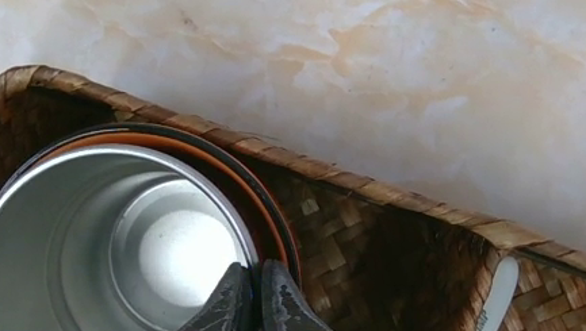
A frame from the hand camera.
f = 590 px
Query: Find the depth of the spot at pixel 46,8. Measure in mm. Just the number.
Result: 247
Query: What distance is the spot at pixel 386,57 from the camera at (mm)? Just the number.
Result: 244
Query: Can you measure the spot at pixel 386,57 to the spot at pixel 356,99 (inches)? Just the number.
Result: 0.8
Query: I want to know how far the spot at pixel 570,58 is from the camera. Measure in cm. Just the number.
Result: 24.3
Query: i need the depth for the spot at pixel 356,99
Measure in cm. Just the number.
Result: 24.3
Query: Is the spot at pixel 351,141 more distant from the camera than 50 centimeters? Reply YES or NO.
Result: NO
